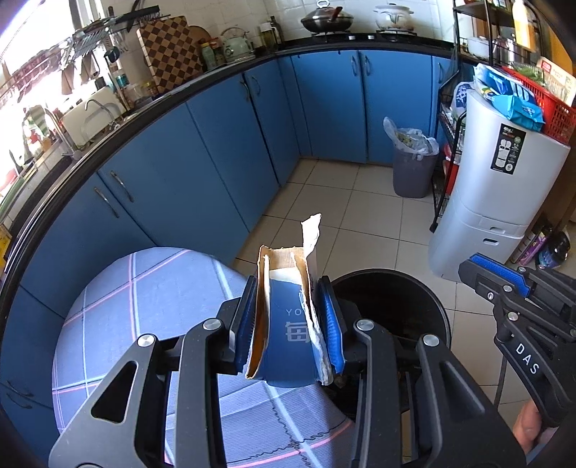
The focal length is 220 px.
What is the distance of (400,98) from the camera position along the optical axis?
2.877ft

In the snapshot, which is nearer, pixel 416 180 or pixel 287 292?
pixel 287 292

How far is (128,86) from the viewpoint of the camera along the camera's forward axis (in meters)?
0.693

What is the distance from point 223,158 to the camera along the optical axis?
0.823 metres

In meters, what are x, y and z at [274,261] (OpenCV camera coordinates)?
(-0.007, 0.015, 0.112)

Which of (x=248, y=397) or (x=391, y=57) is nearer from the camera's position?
(x=248, y=397)

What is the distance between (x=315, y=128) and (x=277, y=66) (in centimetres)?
44.6

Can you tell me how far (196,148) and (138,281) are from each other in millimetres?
540

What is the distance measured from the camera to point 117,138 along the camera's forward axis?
16.79 inches

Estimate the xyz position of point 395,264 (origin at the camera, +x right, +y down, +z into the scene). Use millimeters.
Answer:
(458, 135, 854)

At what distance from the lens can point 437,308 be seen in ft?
0.796

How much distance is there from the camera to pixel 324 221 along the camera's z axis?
1.097 meters

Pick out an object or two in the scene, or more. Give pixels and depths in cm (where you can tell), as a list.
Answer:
- black round trash bin (388, 298): 34.2 cm
- plastic liner (424, 145): 84.2 cm
- torn blue cardboard box (288, 342): 8.6 cm
- white tall appliance (496, 187)
- plaid-covered table (144, 306): 26.8 cm

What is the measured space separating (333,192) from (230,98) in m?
0.740

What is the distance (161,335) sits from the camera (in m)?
0.234

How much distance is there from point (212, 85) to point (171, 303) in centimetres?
76.7

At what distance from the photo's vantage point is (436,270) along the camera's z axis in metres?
0.753

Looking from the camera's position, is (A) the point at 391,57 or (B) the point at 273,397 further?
(A) the point at 391,57
